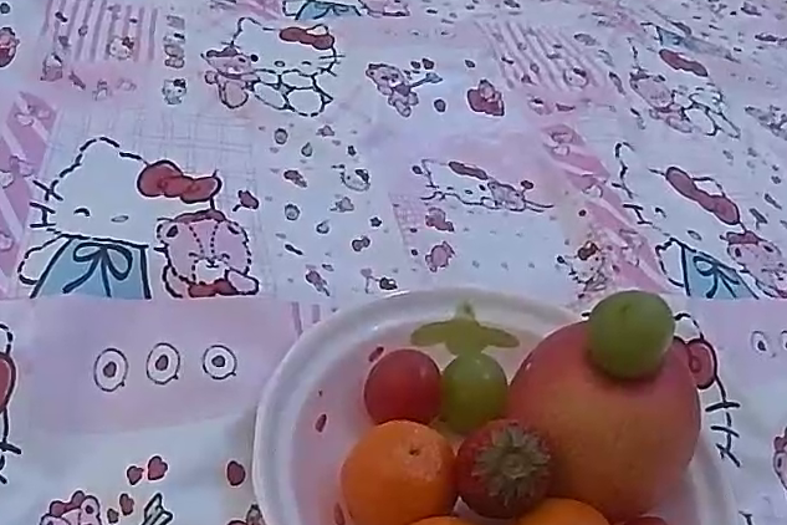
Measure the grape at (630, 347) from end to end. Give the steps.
True size ≈ 3.2 cm
Edge pixels: (630, 290), (630, 382)
Size in the image = 382 − 290 = 92 px
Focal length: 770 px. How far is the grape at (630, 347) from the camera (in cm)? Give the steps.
Depth = focal length × true size / size in the image = 770 × 3.2 / 92 = 26.8 cm
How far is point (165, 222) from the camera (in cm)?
35.1
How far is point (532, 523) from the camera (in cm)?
25.7
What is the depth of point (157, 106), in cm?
42.9
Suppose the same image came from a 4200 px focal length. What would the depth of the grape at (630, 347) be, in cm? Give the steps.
Depth = focal length × true size / size in the image = 4200 × 3.2 / 92 = 146.1 cm
